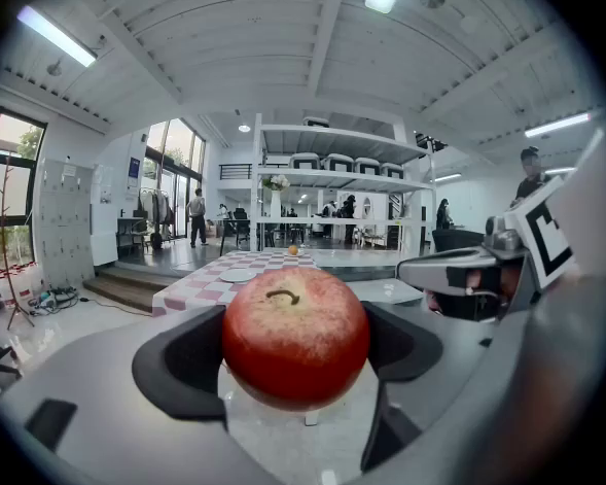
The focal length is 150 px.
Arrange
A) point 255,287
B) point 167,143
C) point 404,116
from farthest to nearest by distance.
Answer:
point 167,143, point 404,116, point 255,287

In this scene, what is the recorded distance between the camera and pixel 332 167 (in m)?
1.441

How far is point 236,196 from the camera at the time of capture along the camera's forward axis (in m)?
6.427

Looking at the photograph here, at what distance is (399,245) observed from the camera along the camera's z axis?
2.259 metres

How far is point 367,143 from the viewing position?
1443mm

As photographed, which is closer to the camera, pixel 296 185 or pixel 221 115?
pixel 296 185

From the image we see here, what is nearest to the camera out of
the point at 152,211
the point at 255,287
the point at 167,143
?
the point at 255,287

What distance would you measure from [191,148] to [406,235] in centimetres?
663.8

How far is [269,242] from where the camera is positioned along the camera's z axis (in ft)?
12.960

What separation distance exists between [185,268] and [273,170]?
1.946 meters

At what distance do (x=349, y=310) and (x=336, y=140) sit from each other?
179.4cm

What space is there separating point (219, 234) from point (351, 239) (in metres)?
4.702

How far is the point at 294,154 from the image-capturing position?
1.431 m

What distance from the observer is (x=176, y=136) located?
329.7cm

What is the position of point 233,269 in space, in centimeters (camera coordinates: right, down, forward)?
(-34.5, 13.5, 72.4)

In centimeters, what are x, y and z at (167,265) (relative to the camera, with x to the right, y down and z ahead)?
(-216.4, 39.2, 199.1)

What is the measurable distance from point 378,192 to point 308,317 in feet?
8.024

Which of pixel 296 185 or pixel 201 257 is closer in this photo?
pixel 296 185

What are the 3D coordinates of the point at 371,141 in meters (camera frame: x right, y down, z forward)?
(0.741, -1.056, 1.388)

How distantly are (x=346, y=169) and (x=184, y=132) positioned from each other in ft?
18.410

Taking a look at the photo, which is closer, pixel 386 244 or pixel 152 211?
pixel 152 211

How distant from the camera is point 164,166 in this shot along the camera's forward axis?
3147 mm

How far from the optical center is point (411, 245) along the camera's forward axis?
2.067 meters
